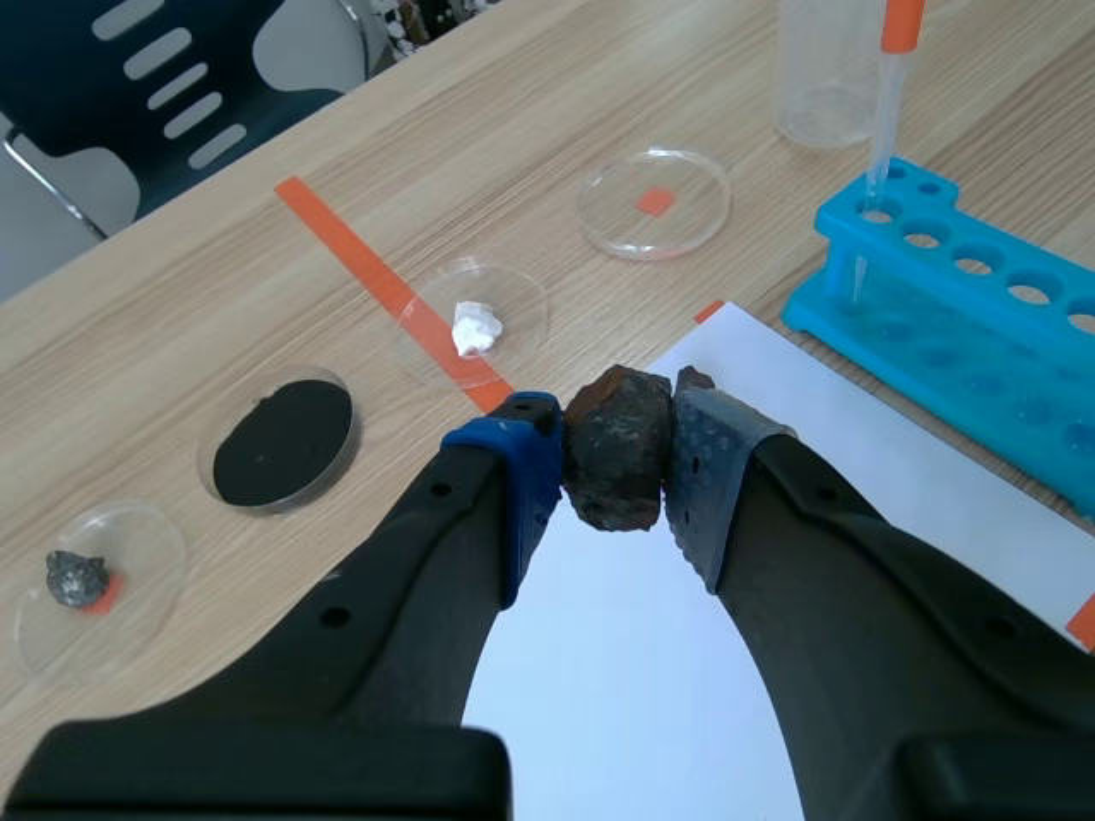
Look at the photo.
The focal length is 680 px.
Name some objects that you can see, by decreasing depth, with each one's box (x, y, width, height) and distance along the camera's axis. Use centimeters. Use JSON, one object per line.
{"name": "dark blue chair", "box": [0, 0, 339, 239], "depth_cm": 100.9}
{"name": "clear petri dish", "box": [578, 147, 154, 113], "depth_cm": 41.2}
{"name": "clear petri dish", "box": [394, 258, 155, 130], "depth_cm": 39.3}
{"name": "clear plastic cup", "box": [777, 0, 191, 149], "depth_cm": 37.0}
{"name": "white chunk", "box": [452, 301, 51, 56], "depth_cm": 36.6}
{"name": "black powder", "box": [212, 380, 140, 128], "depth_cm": 36.4}
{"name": "clear petri dish", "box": [197, 366, 164, 149], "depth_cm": 36.4}
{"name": "clear petri dish", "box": [14, 501, 174, 183], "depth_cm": 34.4}
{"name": "gray rock", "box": [46, 551, 64, 56], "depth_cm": 32.2}
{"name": "blue test tube rack", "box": [784, 159, 311, 358], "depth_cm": 30.1}
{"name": "white paper sheet", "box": [465, 306, 630, 515], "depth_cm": 26.7}
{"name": "plastic pipette", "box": [854, 0, 72, 301], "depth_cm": 22.8}

